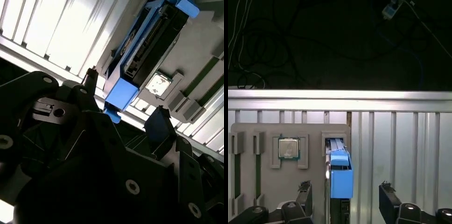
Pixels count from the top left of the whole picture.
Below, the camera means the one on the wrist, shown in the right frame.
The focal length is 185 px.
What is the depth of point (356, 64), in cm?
115.5
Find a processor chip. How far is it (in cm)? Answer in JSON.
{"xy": [288, 149], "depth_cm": 30.8}
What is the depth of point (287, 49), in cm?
115.4
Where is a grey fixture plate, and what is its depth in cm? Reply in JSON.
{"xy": [269, 186], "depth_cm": 32.1}
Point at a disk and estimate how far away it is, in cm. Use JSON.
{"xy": [338, 179], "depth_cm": 17.0}
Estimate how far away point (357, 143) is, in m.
0.329
